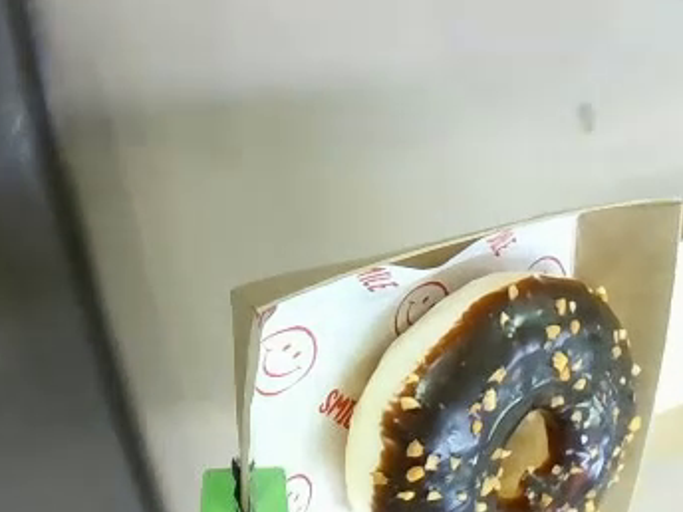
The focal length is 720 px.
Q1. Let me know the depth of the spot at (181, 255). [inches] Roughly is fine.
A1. Approximately 13 inches.

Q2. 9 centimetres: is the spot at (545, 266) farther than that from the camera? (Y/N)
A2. Y.

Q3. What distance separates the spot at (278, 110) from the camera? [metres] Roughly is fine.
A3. Approximately 0.32 metres.

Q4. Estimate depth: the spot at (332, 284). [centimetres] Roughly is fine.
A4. Approximately 15 centimetres.

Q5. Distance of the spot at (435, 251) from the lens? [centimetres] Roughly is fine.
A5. Approximately 16 centimetres.

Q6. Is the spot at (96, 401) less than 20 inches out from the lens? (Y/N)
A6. Y.

